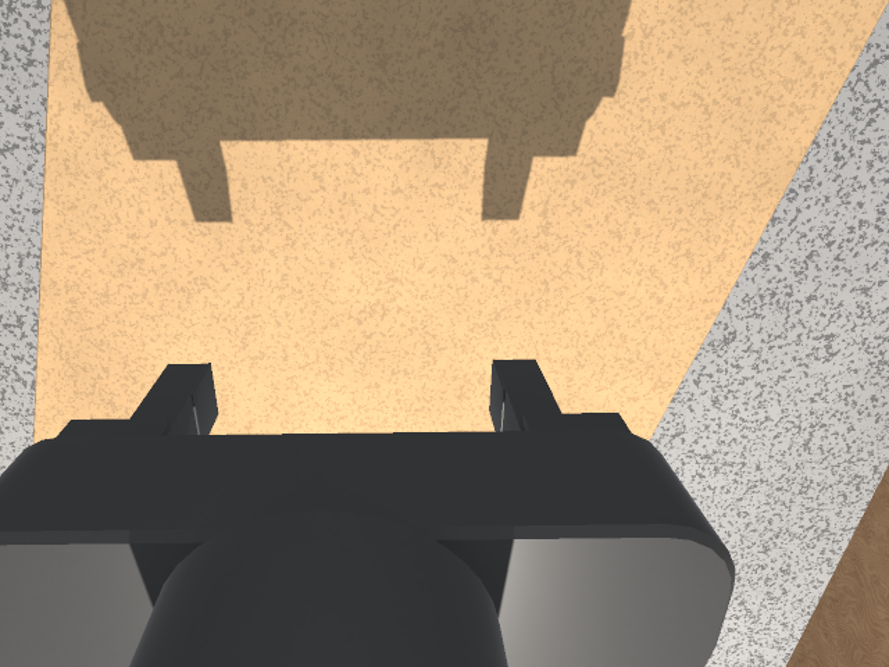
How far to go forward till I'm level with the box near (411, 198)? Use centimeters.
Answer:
Close to 5.9 centimeters.
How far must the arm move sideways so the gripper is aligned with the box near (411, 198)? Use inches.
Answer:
Approximately 0.7 inches right.
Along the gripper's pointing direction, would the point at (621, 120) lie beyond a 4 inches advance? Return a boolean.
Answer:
False
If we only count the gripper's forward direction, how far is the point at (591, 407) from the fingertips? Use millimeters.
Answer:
That'd be 58 millimeters.
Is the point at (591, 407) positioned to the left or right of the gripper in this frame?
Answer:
Easy: right.
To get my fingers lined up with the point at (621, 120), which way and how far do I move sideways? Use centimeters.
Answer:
Something like 8.3 centimeters right.
